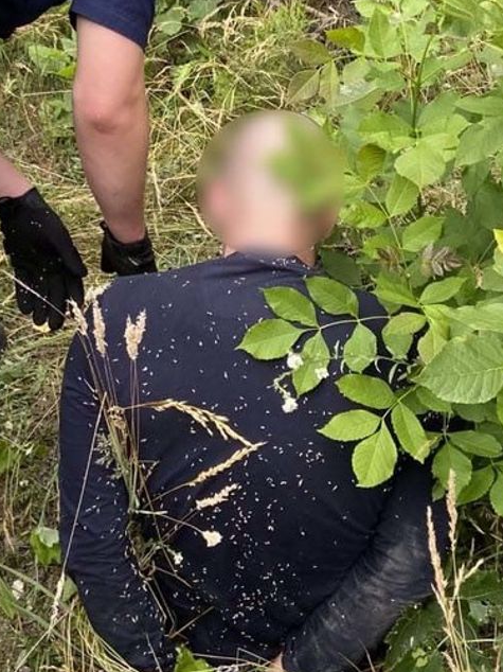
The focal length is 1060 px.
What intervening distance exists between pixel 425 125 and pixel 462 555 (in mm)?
796

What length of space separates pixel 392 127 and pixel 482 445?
0.45 metres

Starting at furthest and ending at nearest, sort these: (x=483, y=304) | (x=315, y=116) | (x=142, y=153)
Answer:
(x=142, y=153) > (x=315, y=116) > (x=483, y=304)

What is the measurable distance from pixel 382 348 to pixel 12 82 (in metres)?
1.93

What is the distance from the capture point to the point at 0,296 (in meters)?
2.62

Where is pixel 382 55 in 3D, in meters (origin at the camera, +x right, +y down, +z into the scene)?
(0.19, -0.40, 1.47)

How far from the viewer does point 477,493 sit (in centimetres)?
154

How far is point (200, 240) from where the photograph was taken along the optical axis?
8.81 feet

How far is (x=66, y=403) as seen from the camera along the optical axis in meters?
1.77

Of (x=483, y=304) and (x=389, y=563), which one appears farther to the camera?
(x=389, y=563)

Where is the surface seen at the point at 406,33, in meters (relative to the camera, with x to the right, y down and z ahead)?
(0.22, -0.43, 1.48)

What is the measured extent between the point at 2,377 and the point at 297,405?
104 centimetres

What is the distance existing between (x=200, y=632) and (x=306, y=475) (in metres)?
0.45

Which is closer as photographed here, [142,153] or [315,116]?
[315,116]

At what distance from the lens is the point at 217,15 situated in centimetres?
330

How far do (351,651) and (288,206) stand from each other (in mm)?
707

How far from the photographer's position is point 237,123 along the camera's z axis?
1.93m

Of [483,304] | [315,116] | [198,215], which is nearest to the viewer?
[483,304]

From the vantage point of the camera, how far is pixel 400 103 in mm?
1598

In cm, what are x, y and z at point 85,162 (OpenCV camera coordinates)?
(-32, -33, 201)

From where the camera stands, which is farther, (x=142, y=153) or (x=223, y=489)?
(x=142, y=153)

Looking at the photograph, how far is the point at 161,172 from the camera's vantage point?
2.85 meters

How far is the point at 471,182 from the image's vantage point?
5.30 ft
